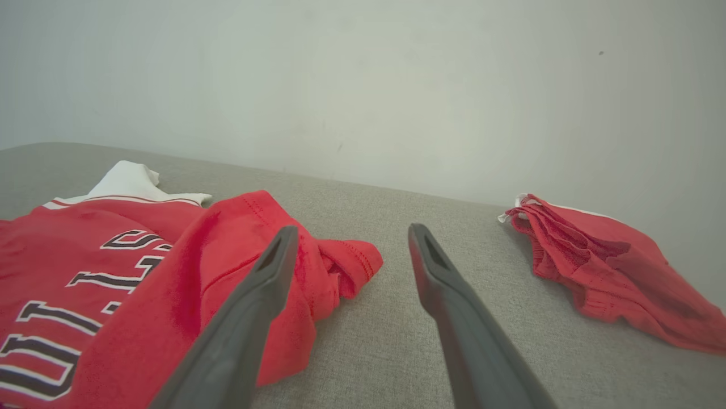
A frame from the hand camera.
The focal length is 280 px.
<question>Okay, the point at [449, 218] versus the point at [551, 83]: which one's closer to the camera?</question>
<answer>point at [449, 218]</answer>
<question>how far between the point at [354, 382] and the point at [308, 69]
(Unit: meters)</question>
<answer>0.490</answer>
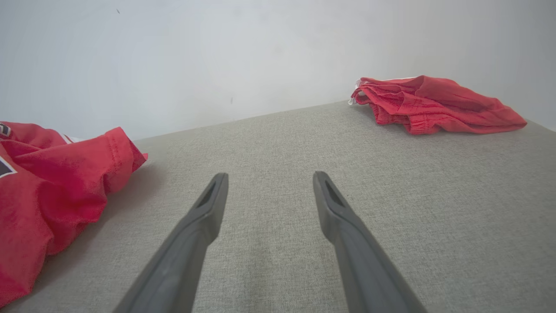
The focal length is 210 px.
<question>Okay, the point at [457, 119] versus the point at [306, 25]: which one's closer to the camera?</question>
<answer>point at [457, 119]</answer>
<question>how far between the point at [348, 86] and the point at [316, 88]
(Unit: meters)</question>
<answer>0.084</answer>
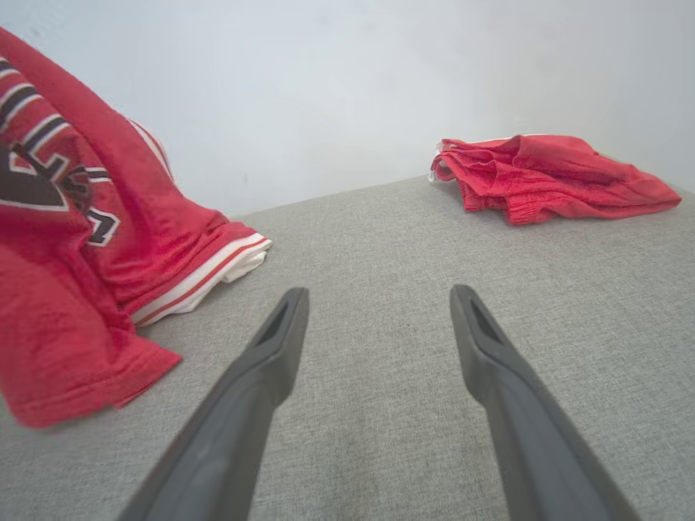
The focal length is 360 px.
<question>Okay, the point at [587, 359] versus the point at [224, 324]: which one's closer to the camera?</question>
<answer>point at [587, 359]</answer>
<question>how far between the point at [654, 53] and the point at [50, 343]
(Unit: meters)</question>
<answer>0.793</answer>
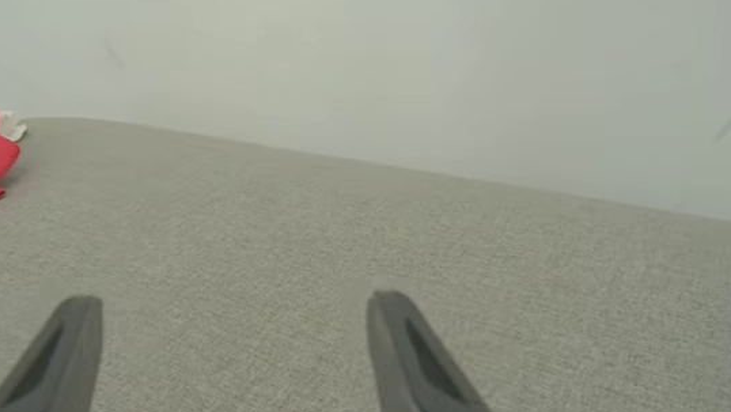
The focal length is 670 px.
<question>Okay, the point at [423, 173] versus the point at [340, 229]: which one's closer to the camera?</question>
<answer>point at [340, 229]</answer>
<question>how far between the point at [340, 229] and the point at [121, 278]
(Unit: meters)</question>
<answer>0.113</answer>
